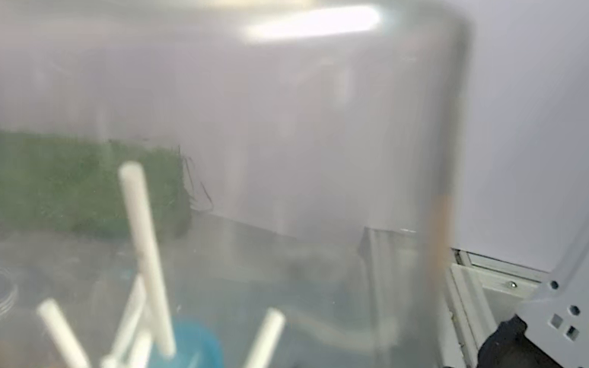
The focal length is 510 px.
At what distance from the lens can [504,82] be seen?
728 mm

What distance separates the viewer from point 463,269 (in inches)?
31.38

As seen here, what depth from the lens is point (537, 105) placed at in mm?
744

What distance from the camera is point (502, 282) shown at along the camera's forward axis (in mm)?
798

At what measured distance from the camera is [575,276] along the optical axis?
0.412m

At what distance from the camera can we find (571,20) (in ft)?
2.290

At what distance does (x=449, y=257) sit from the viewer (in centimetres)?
80.9

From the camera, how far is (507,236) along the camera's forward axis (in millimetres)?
827

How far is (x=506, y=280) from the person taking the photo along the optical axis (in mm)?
805
